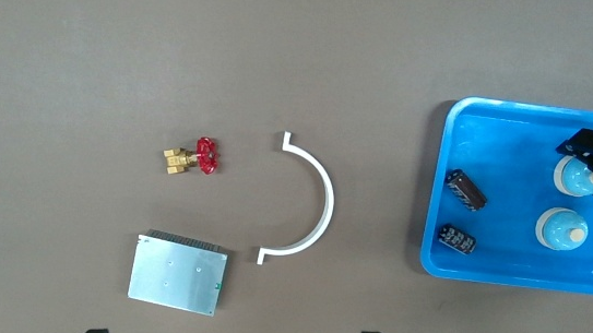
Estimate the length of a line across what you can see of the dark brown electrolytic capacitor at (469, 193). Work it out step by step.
Physical size ≈ 6.9 cm
Edge pixels: (449, 172), (482, 207)
Size in the image = sqrt((482 - 449)^2 + (207 - 172)^2) = 48 px
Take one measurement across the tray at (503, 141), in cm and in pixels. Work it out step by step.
Physical size ≈ 26.2 cm
Edge pixels: (512, 284), (532, 105)
Size in the image = sqrt((532 - 512)^2 + (284 - 105)^2) = 180 px
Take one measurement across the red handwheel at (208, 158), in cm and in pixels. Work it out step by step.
Physical size ≈ 4.9 cm
Edge pixels: (201, 137), (212, 171)
Size in the image = sqrt((212 - 201)^2 + (171 - 137)^2) = 36 px
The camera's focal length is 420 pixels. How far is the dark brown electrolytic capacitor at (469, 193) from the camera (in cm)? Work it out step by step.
Distance = focal length * physical size / size in the image = 420 * 6.9 / 48 = 60.4 cm
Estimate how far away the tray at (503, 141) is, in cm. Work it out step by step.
Distance = focal length * physical size / size in the image = 420 * 26.2 / 180 = 61.1 cm
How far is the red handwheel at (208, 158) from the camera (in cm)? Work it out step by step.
Distance = focal length * physical size / size in the image = 420 * 4.9 / 36 = 57.2 cm
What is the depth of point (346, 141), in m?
0.618
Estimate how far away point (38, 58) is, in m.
0.594
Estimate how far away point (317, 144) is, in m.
0.618
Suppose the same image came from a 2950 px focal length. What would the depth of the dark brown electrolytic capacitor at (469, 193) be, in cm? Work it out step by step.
Distance = focal length * physical size / size in the image = 2950 * 6.9 / 48 = 424.1 cm
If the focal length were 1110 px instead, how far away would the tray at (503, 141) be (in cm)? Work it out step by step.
Distance = focal length * physical size / size in the image = 1110 * 26.2 / 180 = 161.6 cm
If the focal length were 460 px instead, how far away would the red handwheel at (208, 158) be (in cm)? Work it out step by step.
Distance = focal length * physical size / size in the image = 460 * 4.9 / 36 = 62.6 cm
